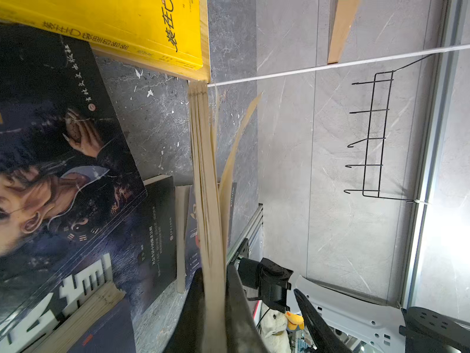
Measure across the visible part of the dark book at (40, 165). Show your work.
Physical span ≈ 19.5 cm
Edge pixels: (40, 30), (40, 335)
Span in the image = 335 - 30 = 305 px
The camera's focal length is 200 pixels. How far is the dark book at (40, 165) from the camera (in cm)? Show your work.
Distance from the camera = focal length × physical span / span in the image = 200 × 19.5 / 305 = 12.8 cm
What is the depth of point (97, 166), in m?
0.160
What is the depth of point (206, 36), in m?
0.287
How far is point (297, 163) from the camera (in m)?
0.723
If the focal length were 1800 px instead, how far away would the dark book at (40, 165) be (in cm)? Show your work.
Distance from the camera = focal length × physical span / span in the image = 1800 × 19.5 / 305 = 115.1 cm
